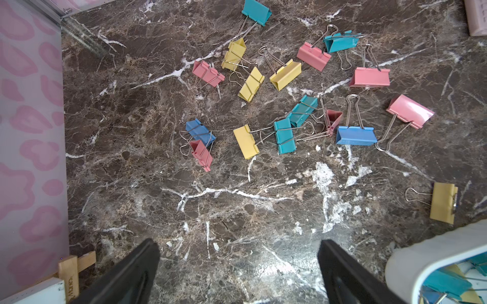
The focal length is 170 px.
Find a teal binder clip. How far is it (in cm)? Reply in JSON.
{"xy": [303, 109], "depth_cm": 28.0}
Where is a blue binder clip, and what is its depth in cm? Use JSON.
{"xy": [350, 135], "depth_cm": 26.2}
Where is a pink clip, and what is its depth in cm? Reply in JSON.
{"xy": [212, 77], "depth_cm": 29.7}
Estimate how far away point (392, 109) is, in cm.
26.4
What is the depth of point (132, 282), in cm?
7.0
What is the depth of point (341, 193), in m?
0.269
